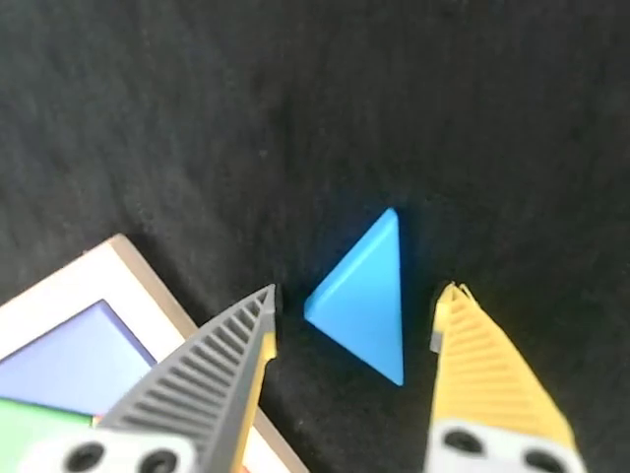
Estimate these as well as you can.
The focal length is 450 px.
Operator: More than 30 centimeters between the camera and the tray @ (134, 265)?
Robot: nope
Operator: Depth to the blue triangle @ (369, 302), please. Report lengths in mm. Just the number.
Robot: 110
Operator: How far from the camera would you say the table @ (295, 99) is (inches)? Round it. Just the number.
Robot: 4
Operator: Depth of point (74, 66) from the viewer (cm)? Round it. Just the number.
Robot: 10
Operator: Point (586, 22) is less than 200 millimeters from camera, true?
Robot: yep
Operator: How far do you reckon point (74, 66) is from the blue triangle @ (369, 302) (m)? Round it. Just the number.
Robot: 0.09
